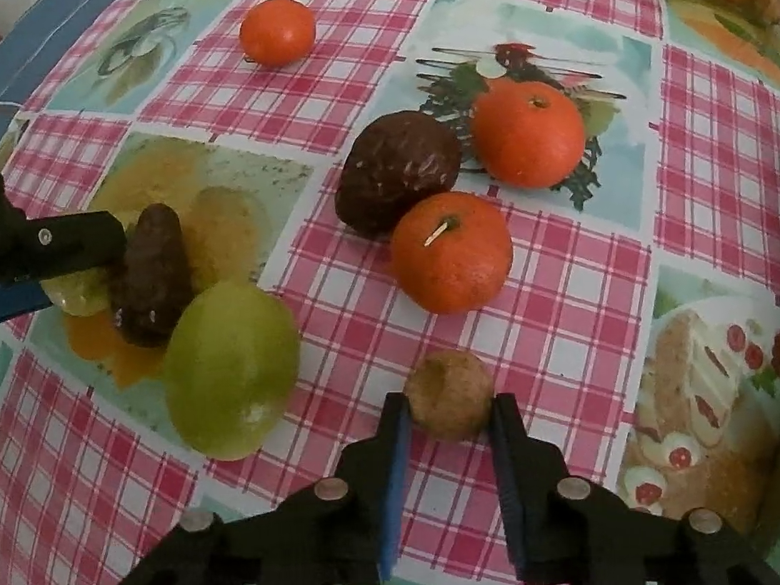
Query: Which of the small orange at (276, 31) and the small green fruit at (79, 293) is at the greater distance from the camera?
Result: the small orange
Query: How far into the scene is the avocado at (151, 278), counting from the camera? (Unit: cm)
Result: 11.3 centimetres
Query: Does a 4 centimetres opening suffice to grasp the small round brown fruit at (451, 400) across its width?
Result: yes
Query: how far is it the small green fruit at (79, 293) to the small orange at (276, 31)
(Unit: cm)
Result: 13.3 centimetres
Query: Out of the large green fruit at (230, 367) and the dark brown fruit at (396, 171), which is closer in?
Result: the large green fruit
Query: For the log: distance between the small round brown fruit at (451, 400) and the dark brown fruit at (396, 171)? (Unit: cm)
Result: 6.7 centimetres
